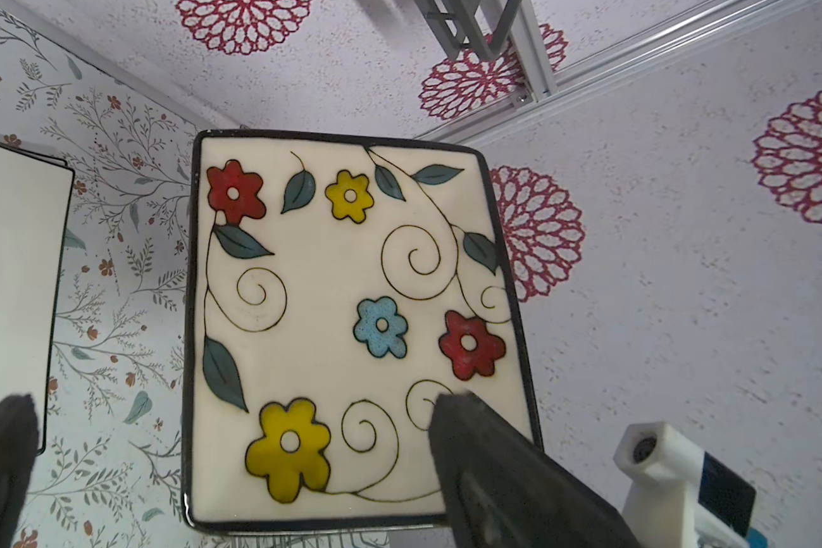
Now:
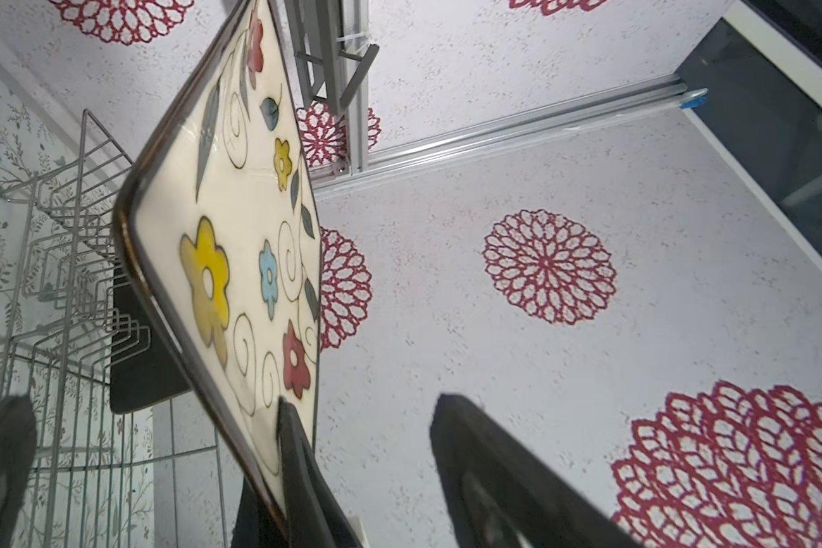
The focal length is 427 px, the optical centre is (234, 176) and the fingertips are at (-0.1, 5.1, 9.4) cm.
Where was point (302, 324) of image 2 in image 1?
[473, 295]
